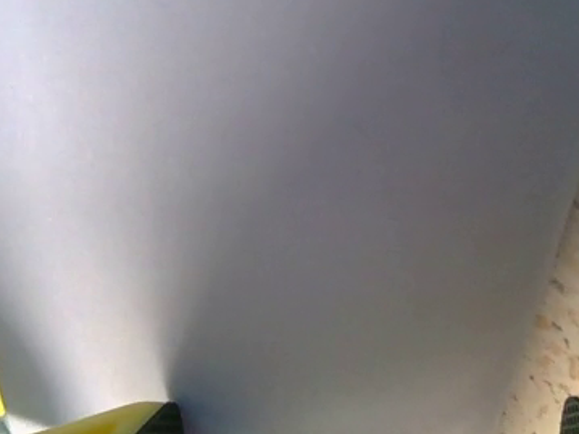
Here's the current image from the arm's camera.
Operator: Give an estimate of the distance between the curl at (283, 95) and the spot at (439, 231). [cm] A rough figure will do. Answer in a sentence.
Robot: The Euclidean distance from the curl at (283, 95) to the spot at (439, 231) measures 3cm.
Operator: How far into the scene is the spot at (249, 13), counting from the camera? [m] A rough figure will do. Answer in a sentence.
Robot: In camera coordinates, the spot at (249, 13) has a depth of 0.07m.
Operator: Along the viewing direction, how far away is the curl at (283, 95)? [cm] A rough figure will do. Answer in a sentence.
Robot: In this image, the depth of the curl at (283, 95) is roughly 8cm.
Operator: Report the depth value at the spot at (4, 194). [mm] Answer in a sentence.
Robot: The spot at (4, 194) is at a depth of 99mm.
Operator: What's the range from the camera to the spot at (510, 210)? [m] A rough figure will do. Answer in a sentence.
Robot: The estimated depth of the spot at (510, 210) from the camera is 0.08m.
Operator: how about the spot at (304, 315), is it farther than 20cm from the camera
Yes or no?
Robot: No.
